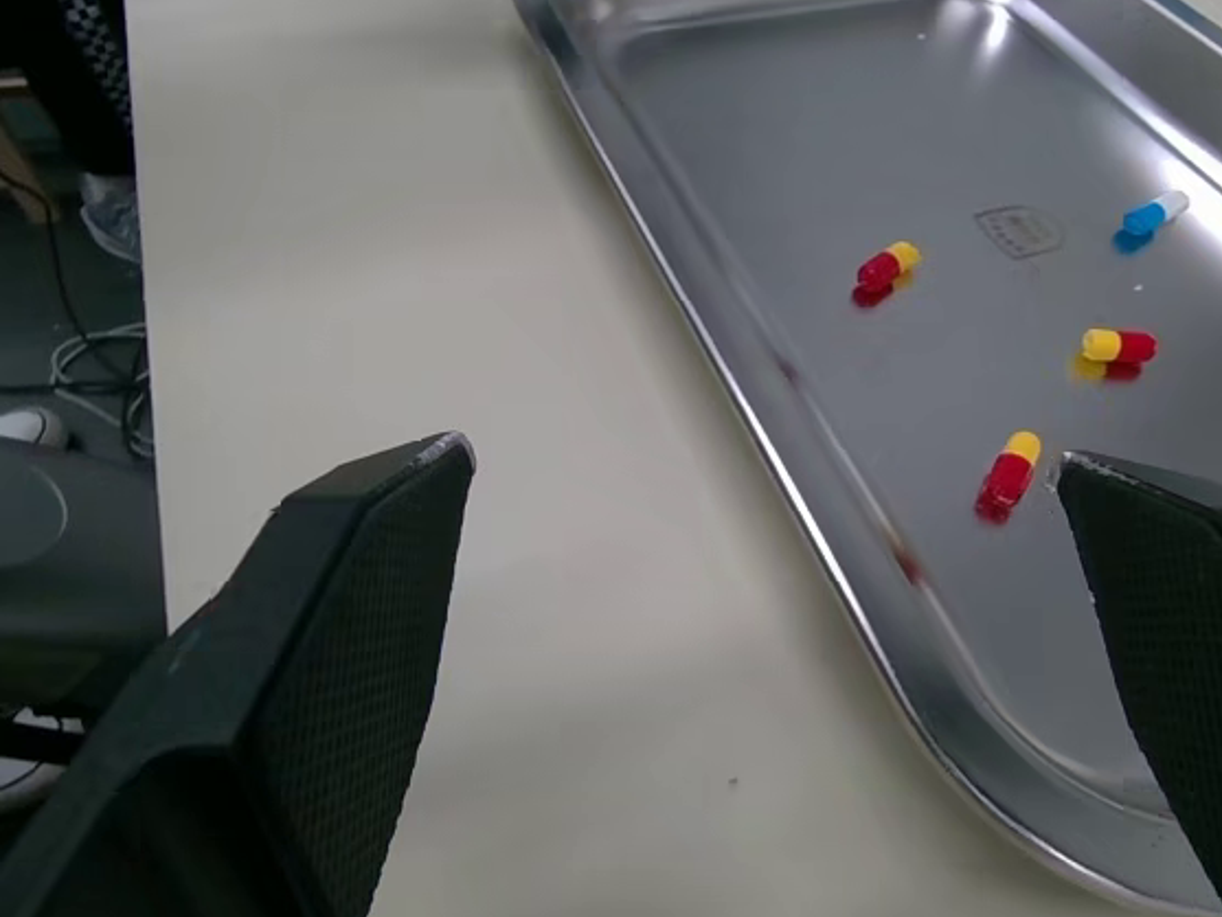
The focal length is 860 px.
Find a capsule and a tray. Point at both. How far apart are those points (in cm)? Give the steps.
Capsule: pixel (1104, 345), depth ≈ 20.7 cm
Tray: pixel (826, 31), depth ≈ 30.0 cm
Difference in the image plane ≈ 12.9 cm
Depth difference = 30.0 - 20.7 = 9.3 cm
Total distance = √(difference in the image plane² + depth difference²) = √(12.9² + 9.3²) = 15.9 cm
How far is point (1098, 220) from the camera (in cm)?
24.9
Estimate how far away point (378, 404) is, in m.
0.191
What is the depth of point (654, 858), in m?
0.137
